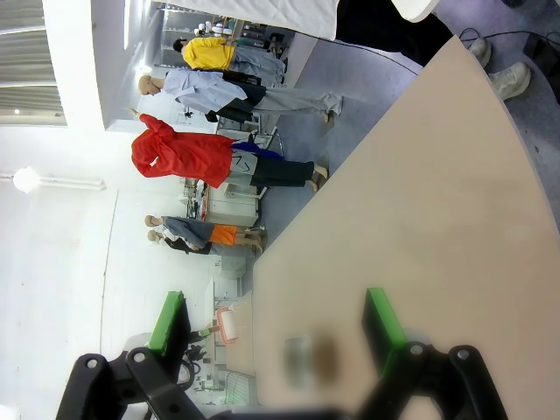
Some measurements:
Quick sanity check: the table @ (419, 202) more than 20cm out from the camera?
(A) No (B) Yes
(B) Yes
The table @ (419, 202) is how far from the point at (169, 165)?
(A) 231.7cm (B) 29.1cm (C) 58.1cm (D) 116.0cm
(A) 231.7cm
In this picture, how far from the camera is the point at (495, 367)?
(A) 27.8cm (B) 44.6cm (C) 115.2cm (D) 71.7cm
(A) 27.8cm
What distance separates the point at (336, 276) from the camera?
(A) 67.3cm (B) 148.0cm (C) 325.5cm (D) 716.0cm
(A) 67.3cm
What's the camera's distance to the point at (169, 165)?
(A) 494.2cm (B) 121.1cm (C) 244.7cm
(C) 244.7cm
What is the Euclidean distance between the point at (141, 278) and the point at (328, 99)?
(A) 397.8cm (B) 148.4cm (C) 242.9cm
(A) 397.8cm
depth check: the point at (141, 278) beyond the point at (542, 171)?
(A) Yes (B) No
(A) Yes
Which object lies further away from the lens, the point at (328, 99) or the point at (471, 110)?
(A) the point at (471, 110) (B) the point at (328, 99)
(B) the point at (328, 99)
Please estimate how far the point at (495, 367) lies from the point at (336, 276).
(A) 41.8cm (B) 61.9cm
(A) 41.8cm
